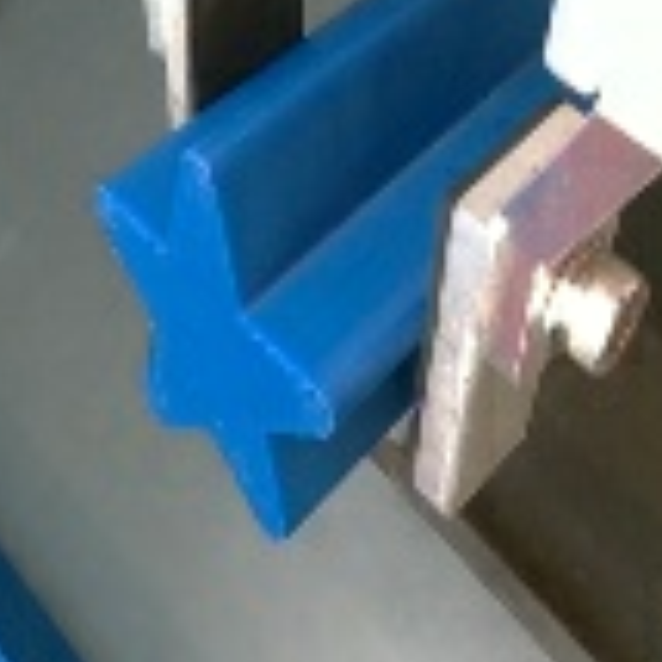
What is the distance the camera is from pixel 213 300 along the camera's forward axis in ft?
0.419

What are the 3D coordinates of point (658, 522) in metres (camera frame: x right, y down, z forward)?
(0.099, 0.044, 0.294)

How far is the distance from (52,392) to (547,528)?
19.9cm

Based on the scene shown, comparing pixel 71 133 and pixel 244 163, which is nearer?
pixel 244 163

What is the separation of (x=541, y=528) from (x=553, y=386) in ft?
0.114

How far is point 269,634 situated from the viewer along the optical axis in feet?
1.093

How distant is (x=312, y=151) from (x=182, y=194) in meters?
0.018

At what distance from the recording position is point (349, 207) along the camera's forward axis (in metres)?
0.136

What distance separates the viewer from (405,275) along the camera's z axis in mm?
125

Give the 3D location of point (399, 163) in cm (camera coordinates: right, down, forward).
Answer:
(1.0, -1.7, 14.3)

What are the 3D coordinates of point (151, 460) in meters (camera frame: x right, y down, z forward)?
(-0.068, 0.037, 0.364)

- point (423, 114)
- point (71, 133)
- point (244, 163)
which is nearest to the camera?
point (244, 163)

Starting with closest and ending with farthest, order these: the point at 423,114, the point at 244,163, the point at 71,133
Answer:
1. the point at 244,163
2. the point at 423,114
3. the point at 71,133

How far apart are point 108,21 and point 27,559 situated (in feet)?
0.560

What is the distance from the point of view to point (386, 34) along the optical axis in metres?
0.140

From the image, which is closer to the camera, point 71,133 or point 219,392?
point 219,392

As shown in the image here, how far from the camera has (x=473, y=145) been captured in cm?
14.0

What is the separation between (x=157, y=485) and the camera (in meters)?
0.361

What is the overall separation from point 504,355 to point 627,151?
2.0 centimetres

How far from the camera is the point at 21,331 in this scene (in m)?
0.397

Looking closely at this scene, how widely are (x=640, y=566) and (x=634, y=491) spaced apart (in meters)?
0.017

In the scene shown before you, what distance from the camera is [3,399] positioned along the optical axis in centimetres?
39.2
